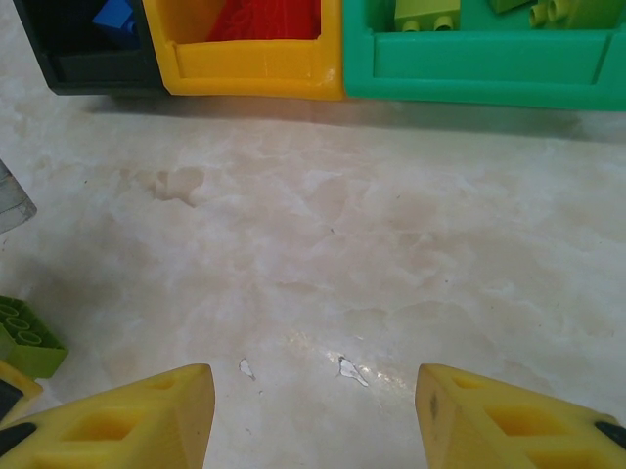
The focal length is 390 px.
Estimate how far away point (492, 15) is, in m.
0.213
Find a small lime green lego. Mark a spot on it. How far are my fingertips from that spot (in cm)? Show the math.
Where the fingertips would meet: pixel (315, 383), depth: about 9.3 cm
Small lime green lego: pixel (416, 15), depth: about 18.8 cm
Ahead = object depth - fingertip depth = 18.8 - 9.3 = 9.5 cm
Right of the fingertips: about 5.0 cm
Down from the fingertips: about -14.6 cm
Distance = sqrt(ahead^2 + right^2 + down^2) = sqrt(9.5^2 + 5.0^2 + (-14.6)^2) = 18.1 cm
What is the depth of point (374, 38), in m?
0.172
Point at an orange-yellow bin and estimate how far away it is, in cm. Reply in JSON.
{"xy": [290, 68], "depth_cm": 19.9}
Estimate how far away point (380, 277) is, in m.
0.184
